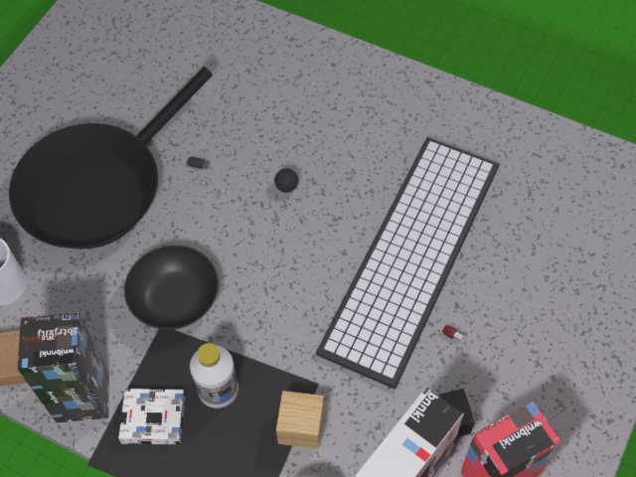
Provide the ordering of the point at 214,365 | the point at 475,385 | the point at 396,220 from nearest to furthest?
the point at 214,365 → the point at 475,385 → the point at 396,220

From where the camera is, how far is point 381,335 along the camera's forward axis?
59.03 inches

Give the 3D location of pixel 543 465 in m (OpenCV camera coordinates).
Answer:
(0.301, 0.303, 1.334)

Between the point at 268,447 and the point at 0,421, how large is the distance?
0.945 meters

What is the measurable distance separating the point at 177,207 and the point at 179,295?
166 millimetres

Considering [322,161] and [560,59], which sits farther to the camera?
[560,59]

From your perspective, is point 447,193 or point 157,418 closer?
point 157,418

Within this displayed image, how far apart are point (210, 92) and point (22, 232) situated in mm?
402

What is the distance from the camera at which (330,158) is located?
1677 millimetres

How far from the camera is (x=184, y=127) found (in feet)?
5.623

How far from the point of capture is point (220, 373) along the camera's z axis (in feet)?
4.516

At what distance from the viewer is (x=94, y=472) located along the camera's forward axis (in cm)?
208.4

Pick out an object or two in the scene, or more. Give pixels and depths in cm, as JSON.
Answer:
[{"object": "keyboard", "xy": [407, 263], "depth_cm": 155.6}, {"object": "box", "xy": [152, 416], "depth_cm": 142.8}]

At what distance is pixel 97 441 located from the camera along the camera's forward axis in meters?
1.438

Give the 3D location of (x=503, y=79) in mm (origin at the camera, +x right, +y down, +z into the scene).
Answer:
(479, -410, 2582)

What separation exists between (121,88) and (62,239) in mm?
315

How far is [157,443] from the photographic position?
1.430 m

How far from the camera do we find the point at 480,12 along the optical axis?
2698 millimetres
